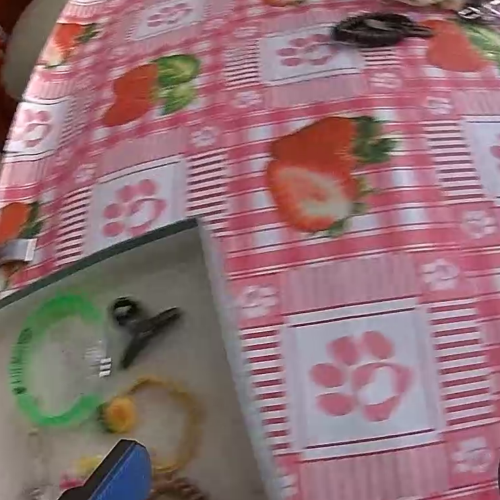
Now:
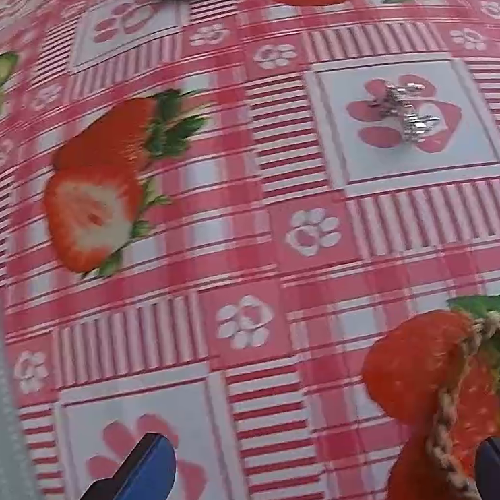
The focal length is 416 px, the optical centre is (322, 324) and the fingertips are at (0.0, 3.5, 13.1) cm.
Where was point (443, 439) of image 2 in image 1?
out of view
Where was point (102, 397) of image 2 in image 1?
[332, 319]
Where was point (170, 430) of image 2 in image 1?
[387, 342]
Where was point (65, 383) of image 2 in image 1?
[295, 310]
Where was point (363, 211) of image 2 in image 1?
out of view
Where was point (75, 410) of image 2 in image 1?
[304, 329]
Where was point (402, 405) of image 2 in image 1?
out of view
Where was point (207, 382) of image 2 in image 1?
[416, 311]
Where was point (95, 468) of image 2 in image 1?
[318, 373]
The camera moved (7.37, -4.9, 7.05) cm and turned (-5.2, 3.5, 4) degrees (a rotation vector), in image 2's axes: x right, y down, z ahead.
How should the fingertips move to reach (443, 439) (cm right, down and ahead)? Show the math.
Match in image 1: out of view, so can't triangulate
Depth by eye ≈ 12.8 cm
Right of the camera ≈ 3.9 cm
Down from the camera ≈ 3.8 cm
From the fingertips = (right, down, depth) − fingertips = (3.9, 3.8, 12.8) − (0.0, 3.5, 13.1) = (3.9, 0.3, -0.3) cm
Would the fingertips close on that exact spot? maybe
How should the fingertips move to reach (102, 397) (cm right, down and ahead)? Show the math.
Match in image 1: (332, 319)
Lens distortion: too large to triangulate
Depth by eye ≈ 14.0 cm
Right of the camera ≈ -8.4 cm
Down from the camera ≈ 2.8 cm
From the fingertips = (right, down, depth) − fingertips = (-8.4, 2.8, 14.0) − (0.0, 3.5, 13.1) = (-8.4, -0.7, 0.9) cm
Would the fingertips close on that exact spot? no
